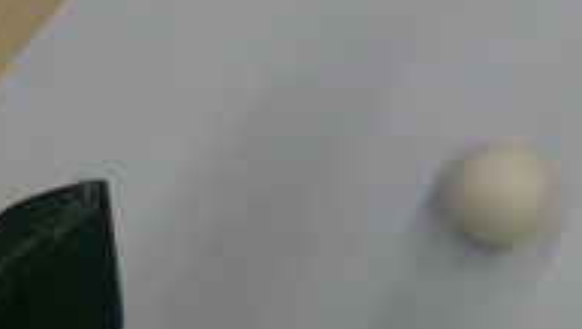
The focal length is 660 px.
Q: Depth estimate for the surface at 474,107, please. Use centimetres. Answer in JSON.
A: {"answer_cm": 28.3}
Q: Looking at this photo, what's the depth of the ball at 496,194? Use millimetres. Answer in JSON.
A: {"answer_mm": 228}
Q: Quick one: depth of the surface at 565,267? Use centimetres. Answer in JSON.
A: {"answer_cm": 24.6}
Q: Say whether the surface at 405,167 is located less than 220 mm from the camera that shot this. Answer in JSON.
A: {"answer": false}
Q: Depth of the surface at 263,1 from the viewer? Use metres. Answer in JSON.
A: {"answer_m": 0.336}
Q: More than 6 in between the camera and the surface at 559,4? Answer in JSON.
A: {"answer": true}
